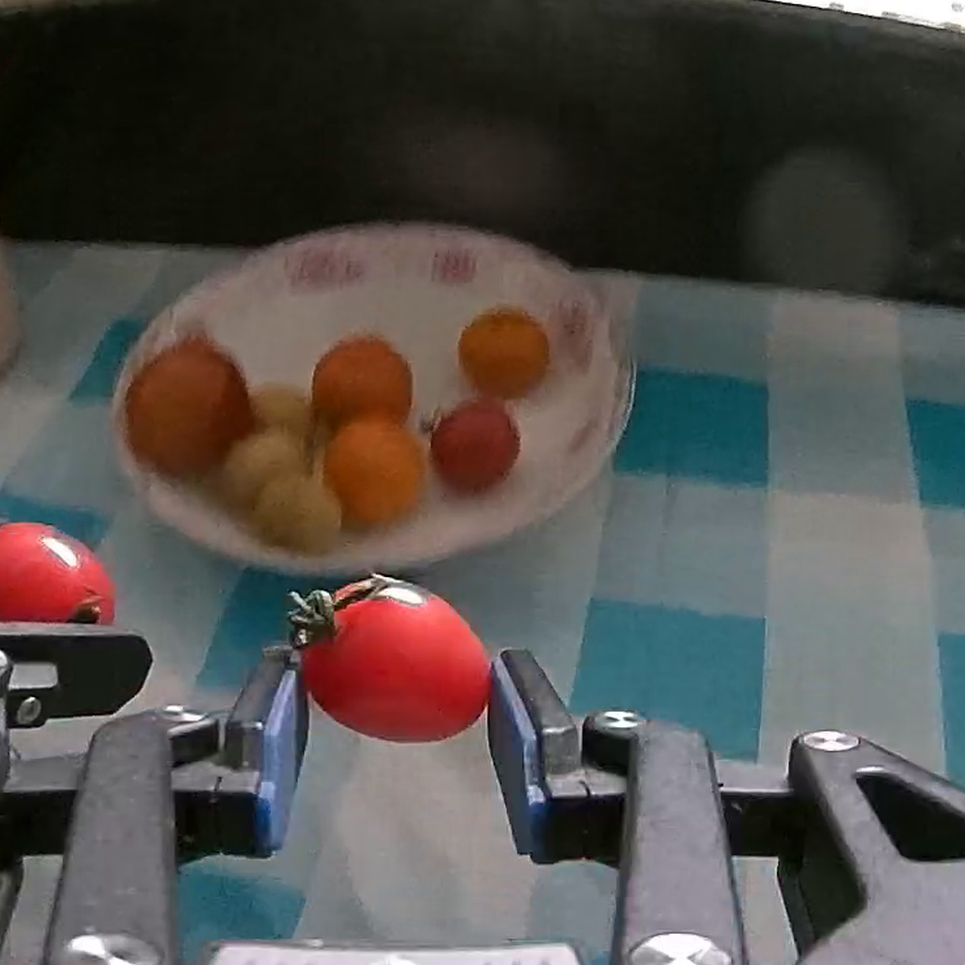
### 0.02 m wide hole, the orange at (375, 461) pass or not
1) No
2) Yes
1

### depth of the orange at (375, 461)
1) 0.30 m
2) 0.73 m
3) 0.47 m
1

